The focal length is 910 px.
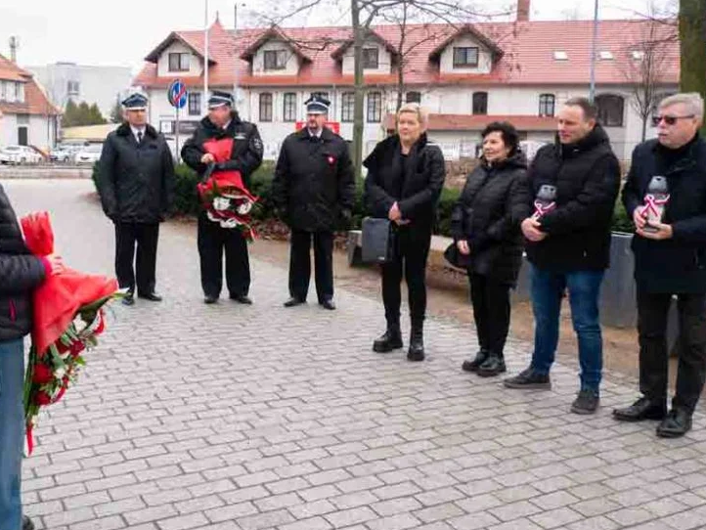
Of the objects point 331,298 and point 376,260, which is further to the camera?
point 331,298

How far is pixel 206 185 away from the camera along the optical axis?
8.81m

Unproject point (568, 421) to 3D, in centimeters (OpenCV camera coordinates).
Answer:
(133, 97, 564)

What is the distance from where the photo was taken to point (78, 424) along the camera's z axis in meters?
5.34

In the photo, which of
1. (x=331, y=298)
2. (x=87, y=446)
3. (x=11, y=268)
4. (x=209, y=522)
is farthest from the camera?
(x=331, y=298)

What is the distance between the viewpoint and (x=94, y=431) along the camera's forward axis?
5.23 meters

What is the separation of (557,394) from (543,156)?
162cm

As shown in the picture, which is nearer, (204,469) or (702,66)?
(204,469)

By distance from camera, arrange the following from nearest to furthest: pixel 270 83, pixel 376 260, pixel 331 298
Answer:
1. pixel 376 260
2. pixel 331 298
3. pixel 270 83

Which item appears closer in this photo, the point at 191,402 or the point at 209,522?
the point at 209,522

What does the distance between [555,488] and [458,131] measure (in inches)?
1845

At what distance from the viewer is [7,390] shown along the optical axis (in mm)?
3382

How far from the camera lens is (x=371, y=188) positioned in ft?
23.9

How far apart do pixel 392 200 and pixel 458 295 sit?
10.4 ft

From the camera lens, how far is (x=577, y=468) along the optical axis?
15.9 feet

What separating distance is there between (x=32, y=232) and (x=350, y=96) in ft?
152

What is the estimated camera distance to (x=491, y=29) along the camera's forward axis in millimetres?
19316

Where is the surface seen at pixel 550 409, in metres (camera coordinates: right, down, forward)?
(1.27, 0.93, 5.89)

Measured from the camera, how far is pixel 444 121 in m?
49.9

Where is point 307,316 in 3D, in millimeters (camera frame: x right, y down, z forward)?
(-438, 494, 8691)

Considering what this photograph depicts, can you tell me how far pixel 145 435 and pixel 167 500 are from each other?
97 cm

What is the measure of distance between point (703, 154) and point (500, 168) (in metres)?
1.62

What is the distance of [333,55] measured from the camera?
2645 cm
